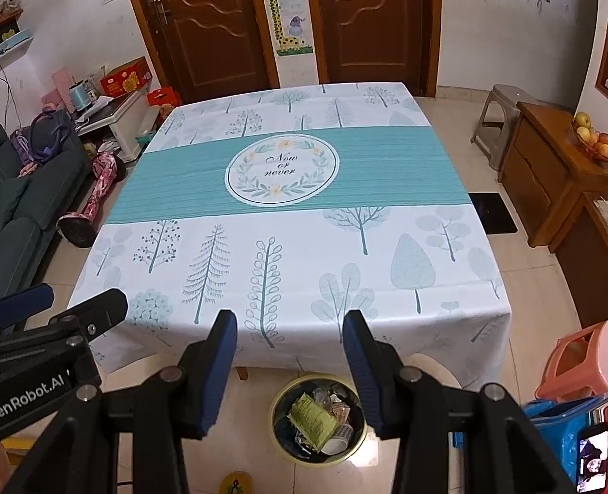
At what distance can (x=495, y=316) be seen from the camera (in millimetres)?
307

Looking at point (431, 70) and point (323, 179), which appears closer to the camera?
point (323, 179)

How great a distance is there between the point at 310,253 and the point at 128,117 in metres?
1.958

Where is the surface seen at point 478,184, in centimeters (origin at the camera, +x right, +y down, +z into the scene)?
(93.6, -32.4, 135.4)

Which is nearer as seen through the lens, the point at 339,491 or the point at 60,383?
the point at 60,383

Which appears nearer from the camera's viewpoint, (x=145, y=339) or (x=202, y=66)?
(x=145, y=339)

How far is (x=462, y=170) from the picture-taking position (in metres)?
1.435

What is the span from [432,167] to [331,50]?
192.9cm

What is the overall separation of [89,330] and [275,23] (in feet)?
6.922

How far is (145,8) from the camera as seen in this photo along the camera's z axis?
1364 mm

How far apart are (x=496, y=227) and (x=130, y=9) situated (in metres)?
2.658

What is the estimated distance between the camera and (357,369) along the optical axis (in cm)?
10.1

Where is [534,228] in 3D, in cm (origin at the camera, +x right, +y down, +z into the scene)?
(106.7, -7.9, 105.8)

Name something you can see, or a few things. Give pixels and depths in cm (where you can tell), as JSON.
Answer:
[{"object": "wooden cabinet", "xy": [549, 177]}, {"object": "fruit bowl", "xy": [598, 139]}, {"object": "square table", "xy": [457, 294], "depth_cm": 32.4}, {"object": "tree-printed tablecloth", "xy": [288, 240], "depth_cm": 40.4}]

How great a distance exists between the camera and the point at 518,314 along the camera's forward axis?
91.9cm

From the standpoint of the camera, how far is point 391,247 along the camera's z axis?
14.89 inches

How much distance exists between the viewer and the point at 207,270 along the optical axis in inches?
15.35

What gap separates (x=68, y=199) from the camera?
1.382m
